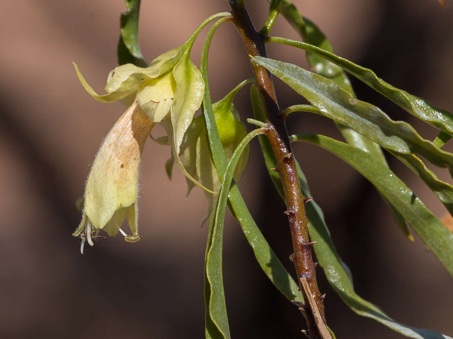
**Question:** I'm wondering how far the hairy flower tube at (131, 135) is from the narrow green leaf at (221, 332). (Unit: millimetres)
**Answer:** 26 mm

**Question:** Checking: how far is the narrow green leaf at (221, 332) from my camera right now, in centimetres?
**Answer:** 8.5 cm

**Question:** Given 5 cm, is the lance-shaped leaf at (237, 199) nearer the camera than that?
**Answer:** nope

